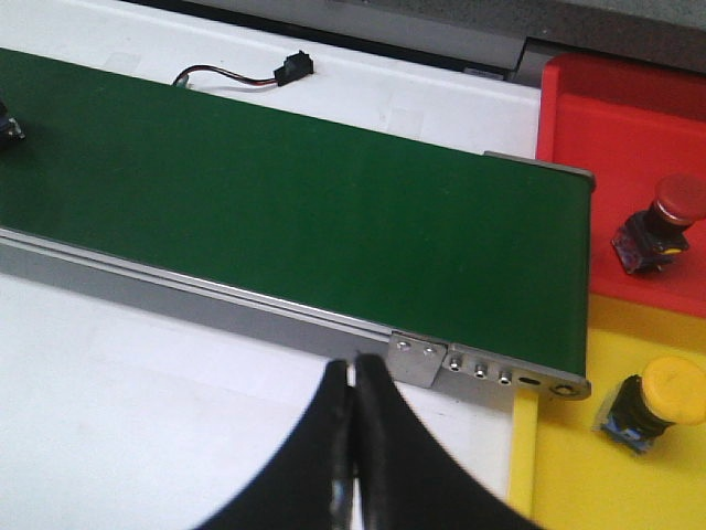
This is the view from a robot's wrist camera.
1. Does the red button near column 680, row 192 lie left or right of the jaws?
Right
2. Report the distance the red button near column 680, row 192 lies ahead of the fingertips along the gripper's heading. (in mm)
257 millimetres
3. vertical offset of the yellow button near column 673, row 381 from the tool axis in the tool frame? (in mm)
Down: 98 millimetres
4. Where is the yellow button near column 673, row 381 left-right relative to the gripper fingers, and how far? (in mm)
Right: 171 millimetres
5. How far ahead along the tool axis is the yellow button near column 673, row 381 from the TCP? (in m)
0.156 metres
